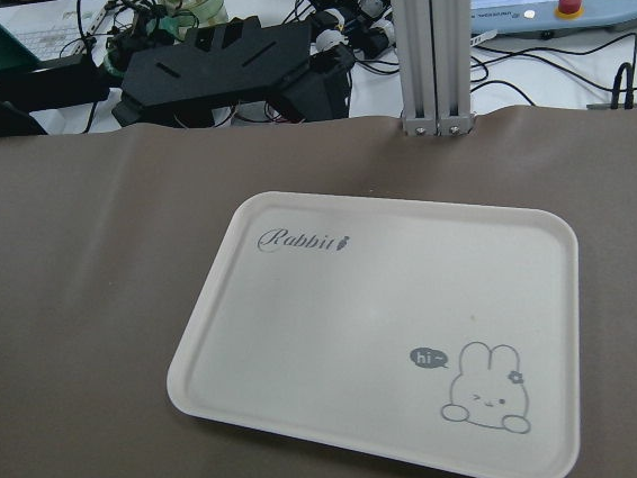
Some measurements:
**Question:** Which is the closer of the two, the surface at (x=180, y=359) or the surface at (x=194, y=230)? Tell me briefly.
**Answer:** The surface at (x=180, y=359), by the look of it.

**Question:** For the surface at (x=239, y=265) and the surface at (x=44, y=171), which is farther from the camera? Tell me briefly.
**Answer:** Farther: the surface at (x=44, y=171)

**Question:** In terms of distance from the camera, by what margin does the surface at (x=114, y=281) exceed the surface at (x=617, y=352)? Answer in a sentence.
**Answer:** That's about 14.5 centimetres.

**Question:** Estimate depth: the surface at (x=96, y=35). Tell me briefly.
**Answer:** Estimated at 96.3 centimetres.

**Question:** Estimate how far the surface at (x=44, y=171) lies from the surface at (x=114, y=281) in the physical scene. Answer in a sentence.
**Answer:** They're about 21.6 centimetres apart.

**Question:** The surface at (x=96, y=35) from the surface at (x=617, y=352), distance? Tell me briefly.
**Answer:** Close to 97.2 centimetres.

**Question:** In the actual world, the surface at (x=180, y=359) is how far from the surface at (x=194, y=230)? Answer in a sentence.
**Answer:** I get 14.1 centimetres.

